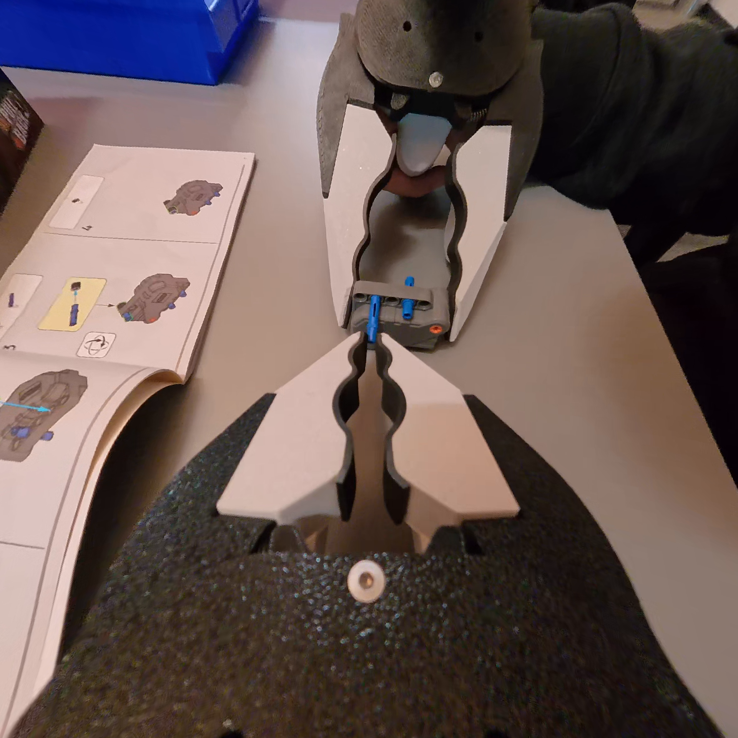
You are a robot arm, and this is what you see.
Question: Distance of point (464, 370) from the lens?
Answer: 7.1 inches

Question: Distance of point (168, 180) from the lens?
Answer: 9.2 inches

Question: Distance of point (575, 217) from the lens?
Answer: 9.3 inches

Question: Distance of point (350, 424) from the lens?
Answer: 6.5 inches

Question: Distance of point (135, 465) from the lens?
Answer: 5.9 inches

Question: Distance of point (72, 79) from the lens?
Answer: 11.2 inches

